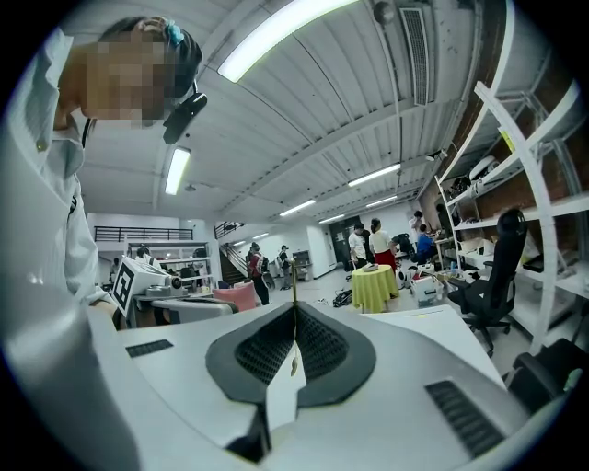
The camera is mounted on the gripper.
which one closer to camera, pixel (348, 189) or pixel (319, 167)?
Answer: pixel (319, 167)
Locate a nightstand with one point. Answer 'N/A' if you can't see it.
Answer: N/A
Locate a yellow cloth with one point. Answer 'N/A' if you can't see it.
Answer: (372, 285)
